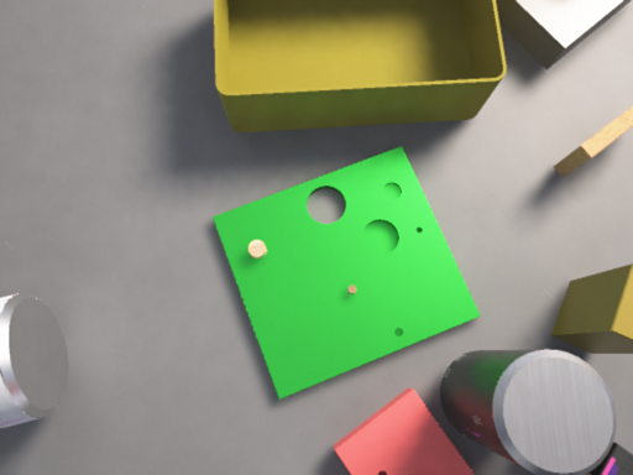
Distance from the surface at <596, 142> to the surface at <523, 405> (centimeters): 22.2
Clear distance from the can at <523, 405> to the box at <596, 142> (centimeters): 15.8
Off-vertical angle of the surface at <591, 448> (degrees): 90
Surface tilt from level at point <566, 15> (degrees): 0
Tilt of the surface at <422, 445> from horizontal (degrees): 0
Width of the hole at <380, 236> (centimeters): 2.9
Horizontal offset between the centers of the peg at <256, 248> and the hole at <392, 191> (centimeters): 11.8
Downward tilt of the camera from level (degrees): 77
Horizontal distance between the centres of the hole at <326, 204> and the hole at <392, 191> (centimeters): 5.5
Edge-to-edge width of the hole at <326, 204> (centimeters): 3.2
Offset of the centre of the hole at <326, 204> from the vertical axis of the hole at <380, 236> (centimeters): 5.1
